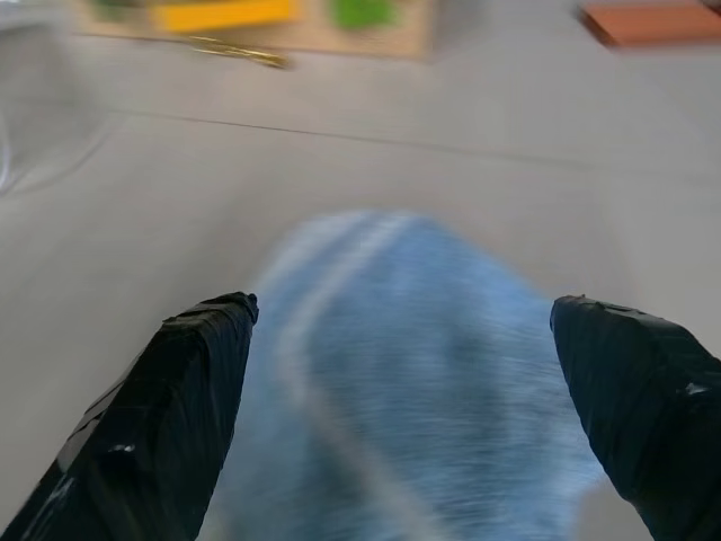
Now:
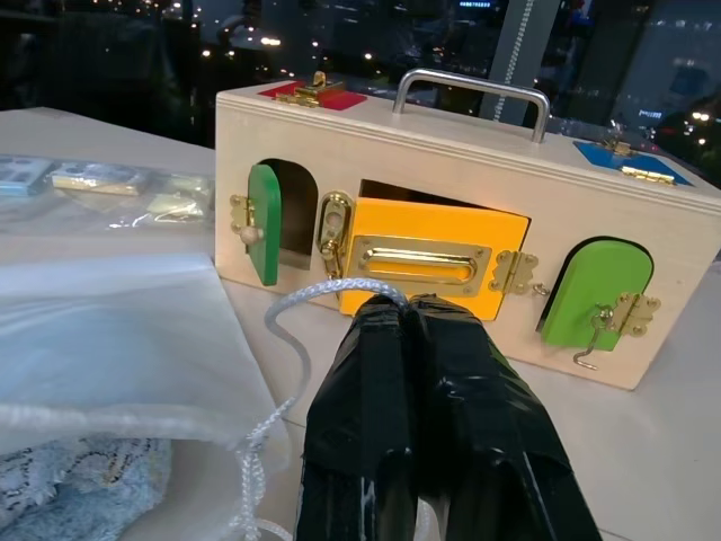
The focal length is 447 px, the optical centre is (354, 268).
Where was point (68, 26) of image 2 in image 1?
out of view
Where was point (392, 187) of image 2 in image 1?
out of view
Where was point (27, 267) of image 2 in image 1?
out of view
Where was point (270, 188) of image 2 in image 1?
out of view
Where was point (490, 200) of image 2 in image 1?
out of view
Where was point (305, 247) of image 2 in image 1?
out of view
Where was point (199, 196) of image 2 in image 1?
out of view
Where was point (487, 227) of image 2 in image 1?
out of view
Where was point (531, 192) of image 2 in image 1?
out of view
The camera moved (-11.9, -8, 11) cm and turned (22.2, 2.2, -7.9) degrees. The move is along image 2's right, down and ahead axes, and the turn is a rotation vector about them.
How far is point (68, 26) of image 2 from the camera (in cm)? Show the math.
Match in image 1: out of view, so can't triangulate
Depth by eye ≈ 89.1 cm
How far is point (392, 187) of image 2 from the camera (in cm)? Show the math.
Match in image 1: out of view, so can't triangulate
Depth by eye ≈ 26.9 cm
